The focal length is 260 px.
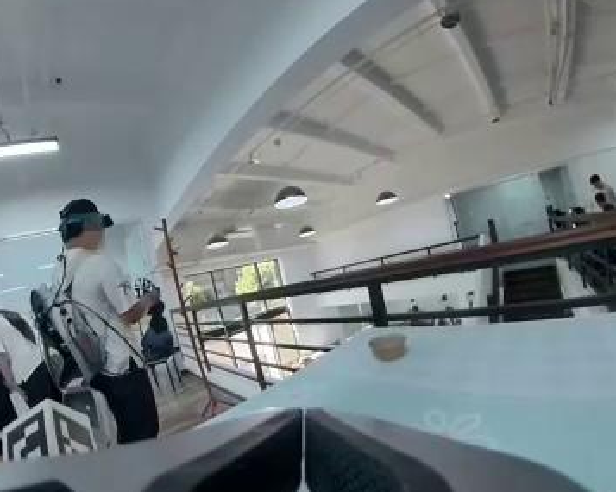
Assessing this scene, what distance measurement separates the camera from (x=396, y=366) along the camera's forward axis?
2.040 ft

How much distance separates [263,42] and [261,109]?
1.395 ft

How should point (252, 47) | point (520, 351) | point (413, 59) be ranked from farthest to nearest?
point (413, 59), point (252, 47), point (520, 351)

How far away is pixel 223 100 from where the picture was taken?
5.887ft

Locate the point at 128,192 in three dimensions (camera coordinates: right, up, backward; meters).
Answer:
(-2.493, 0.806, -3.236)

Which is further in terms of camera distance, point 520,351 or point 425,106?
point 425,106

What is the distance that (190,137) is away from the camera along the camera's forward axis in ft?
7.477

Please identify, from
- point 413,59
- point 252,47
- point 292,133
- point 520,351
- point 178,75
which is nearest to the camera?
point 520,351

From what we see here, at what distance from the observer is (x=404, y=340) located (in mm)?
678

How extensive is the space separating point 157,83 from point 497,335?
3862 millimetres

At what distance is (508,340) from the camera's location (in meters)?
0.563

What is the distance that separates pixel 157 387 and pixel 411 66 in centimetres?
586.7

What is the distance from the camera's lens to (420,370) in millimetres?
567

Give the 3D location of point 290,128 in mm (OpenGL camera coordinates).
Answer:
(-283, 1977, -4263)

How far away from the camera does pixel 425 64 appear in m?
3.430

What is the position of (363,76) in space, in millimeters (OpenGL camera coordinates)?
(784, 2445, -3455)

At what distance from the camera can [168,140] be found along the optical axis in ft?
8.987

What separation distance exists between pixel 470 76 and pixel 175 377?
21.101ft

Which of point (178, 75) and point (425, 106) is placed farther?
point (425, 106)

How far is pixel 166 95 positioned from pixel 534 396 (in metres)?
3.712

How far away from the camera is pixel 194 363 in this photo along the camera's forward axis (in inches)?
129.17

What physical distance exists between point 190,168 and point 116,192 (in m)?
1.733

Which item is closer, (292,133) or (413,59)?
(413,59)
